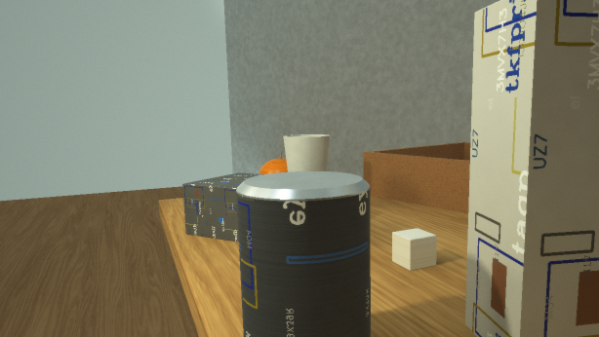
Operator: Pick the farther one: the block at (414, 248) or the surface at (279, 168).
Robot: the surface at (279, 168)
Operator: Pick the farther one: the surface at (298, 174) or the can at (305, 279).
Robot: the surface at (298, 174)
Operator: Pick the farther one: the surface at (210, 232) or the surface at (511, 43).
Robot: the surface at (210, 232)
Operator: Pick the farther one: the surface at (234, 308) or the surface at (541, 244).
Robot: the surface at (234, 308)
